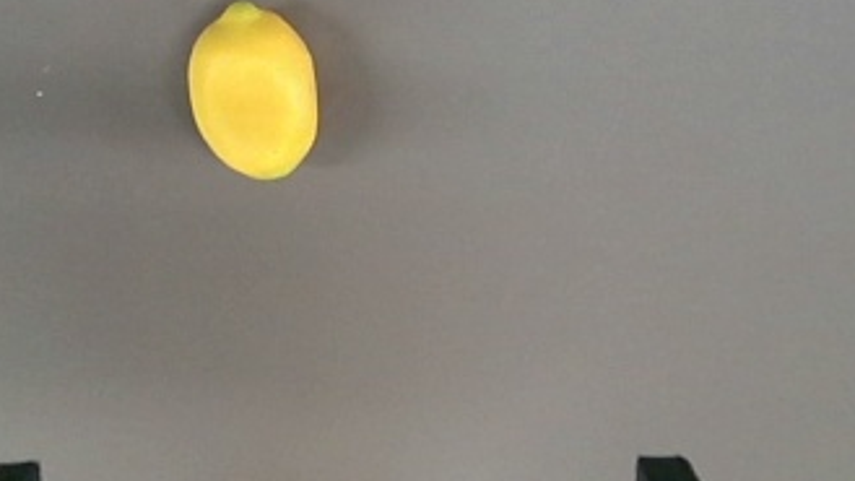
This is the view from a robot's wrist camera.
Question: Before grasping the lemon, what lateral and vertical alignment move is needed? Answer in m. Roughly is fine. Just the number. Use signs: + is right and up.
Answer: [-0.06, 0.03]

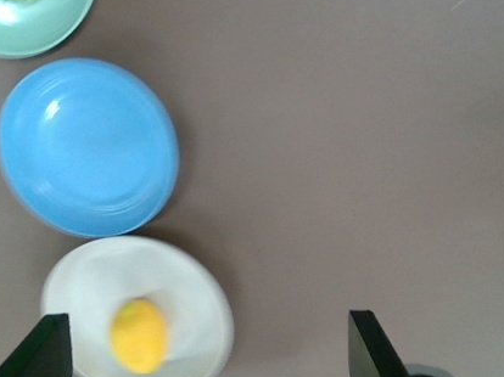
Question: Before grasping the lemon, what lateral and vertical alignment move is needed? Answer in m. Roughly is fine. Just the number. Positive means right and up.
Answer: [-0.10, -0.18]

